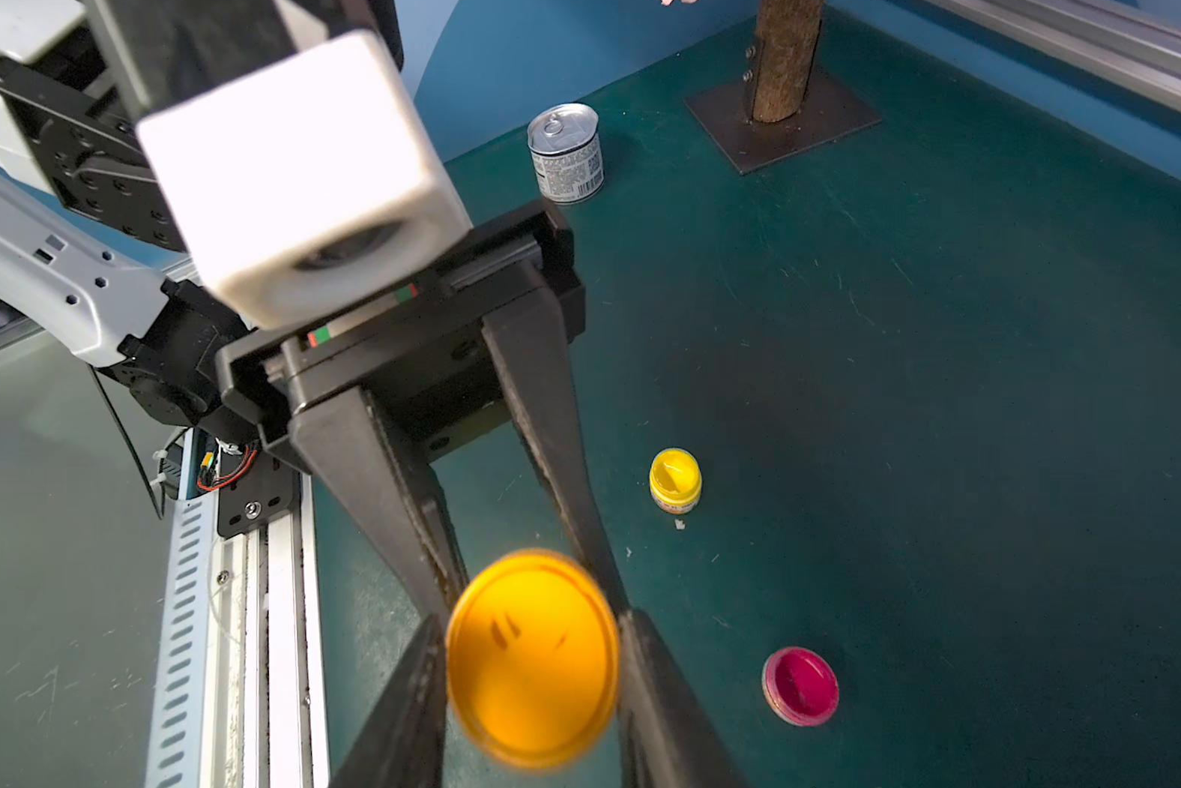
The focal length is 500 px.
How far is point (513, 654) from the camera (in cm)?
9.4
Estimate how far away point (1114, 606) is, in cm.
27.0
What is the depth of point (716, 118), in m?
0.562
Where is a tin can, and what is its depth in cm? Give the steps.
Pixel: (564, 145)
Edge pixels: (532, 156), (599, 150)
Size in pixels = √((599 − 532)² + (156 − 150)²) = 67 px
Physical size ≈ 6.8 cm
Depth = focal length × physical size / size in pixels = 500 × 6.8 / 67 = 50.7 cm
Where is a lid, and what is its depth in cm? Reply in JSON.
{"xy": [530, 629], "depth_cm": 9.4}
